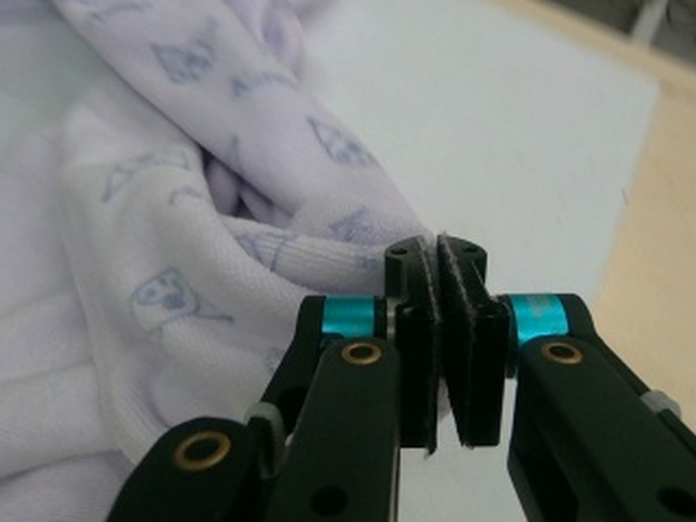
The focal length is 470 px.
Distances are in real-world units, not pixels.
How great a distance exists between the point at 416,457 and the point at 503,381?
0.105m

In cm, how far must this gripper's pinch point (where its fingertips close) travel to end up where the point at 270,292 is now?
6.6

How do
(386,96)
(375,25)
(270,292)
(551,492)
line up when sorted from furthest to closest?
(375,25) → (386,96) → (270,292) → (551,492)

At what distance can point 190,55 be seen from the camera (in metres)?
0.215

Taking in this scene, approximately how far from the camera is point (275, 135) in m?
0.202

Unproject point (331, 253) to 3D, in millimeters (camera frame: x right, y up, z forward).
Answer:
(-5, 3, 167)

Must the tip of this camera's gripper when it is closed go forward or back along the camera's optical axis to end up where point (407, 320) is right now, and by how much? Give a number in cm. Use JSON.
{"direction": "back", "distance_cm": 2.8}

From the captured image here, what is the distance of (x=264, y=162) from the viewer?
0.199 meters

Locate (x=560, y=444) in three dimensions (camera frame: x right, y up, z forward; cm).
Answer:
(2.7, -2.4, 5.9)

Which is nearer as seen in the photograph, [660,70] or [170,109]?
[170,109]

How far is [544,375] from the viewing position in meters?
0.065

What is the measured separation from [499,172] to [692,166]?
13.5 centimetres

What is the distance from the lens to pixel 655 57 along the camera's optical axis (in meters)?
0.353

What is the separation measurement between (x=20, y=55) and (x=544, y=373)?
30.5 cm

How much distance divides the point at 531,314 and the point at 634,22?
1.841 m

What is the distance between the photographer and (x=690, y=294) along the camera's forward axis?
22.8cm

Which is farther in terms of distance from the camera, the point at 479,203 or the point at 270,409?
the point at 479,203

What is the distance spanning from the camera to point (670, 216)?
251 mm

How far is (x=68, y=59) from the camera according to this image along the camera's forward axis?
262 mm

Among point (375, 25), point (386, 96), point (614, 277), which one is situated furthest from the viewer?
point (375, 25)

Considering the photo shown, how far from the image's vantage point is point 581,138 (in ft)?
0.901

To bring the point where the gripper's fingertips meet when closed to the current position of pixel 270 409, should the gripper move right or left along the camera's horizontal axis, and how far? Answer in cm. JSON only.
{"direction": "left", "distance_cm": 2.8}

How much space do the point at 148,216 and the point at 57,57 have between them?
0.477 feet

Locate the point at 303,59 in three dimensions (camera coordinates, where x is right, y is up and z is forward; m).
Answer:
(-0.026, 0.118, 0.278)

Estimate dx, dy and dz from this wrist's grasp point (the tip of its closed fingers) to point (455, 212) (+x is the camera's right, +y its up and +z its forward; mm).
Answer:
(37, 33, 122)

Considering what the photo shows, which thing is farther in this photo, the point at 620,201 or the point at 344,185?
the point at 620,201
